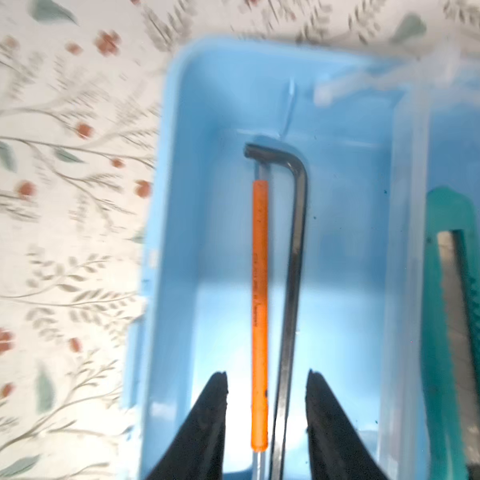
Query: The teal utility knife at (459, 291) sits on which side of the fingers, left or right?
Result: right
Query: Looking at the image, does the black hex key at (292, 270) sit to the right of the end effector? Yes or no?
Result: Yes
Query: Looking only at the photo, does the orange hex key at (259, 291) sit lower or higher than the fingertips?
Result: Higher
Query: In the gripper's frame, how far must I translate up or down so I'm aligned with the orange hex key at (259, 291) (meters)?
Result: down: 0.021
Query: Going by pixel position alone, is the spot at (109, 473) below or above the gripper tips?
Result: Below
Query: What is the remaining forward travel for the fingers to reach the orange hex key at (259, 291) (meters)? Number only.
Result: 0.078
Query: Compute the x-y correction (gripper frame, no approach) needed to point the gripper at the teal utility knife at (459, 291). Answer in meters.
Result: right: 0.074, then up: 0.023
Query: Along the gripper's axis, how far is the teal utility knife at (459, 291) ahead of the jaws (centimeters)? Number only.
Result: 2.0
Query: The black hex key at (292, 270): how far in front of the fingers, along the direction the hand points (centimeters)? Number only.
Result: 8.8
